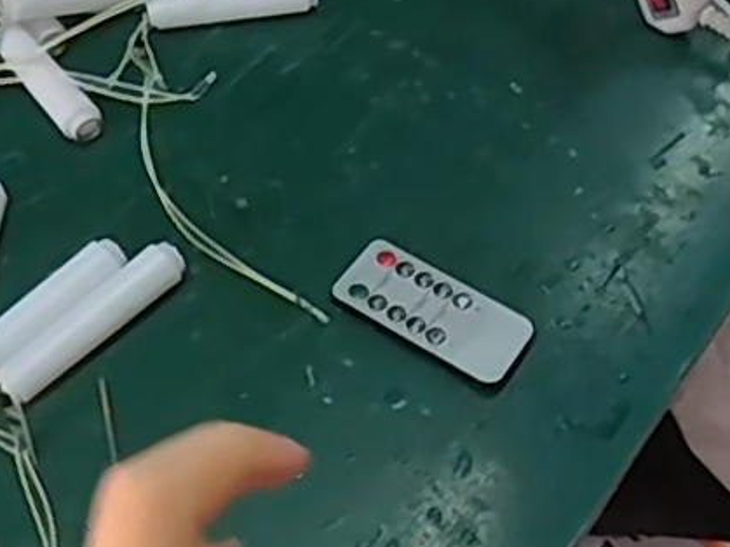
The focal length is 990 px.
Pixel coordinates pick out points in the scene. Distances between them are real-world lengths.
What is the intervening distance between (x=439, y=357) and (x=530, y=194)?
10.6 centimetres

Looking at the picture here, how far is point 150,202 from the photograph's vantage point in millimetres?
467

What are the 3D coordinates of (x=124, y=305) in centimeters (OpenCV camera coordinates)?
(-10.1, 1.4, 42.0)

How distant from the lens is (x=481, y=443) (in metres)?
0.40

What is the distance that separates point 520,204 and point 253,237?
0.13 m

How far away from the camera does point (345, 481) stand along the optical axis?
38.5 cm

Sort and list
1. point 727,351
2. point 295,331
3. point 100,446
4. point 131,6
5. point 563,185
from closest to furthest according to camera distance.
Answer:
point 100,446 → point 295,331 → point 563,185 → point 131,6 → point 727,351

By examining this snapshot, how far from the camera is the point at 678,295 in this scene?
1.443 ft

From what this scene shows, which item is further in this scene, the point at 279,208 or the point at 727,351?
the point at 727,351

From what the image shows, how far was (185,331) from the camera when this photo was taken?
42.7 centimetres

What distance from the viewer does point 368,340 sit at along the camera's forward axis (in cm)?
42.5

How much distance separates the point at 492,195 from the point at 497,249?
1.27 inches

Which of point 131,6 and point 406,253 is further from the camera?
point 131,6

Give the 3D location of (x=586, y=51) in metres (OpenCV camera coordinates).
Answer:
(0.120, -0.121, 0.537)

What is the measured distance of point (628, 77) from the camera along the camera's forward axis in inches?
20.69

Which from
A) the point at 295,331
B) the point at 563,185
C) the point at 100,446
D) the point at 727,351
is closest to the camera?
the point at 100,446

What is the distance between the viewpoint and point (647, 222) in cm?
47.0

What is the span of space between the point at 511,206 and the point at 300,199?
100 millimetres

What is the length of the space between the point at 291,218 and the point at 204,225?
0.04 metres

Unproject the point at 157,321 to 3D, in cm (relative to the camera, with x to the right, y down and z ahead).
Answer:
(-8.9, 2.1, 42.9)

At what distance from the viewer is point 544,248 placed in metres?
0.46

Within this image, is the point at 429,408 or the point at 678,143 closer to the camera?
the point at 429,408

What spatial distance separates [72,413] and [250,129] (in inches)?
6.73
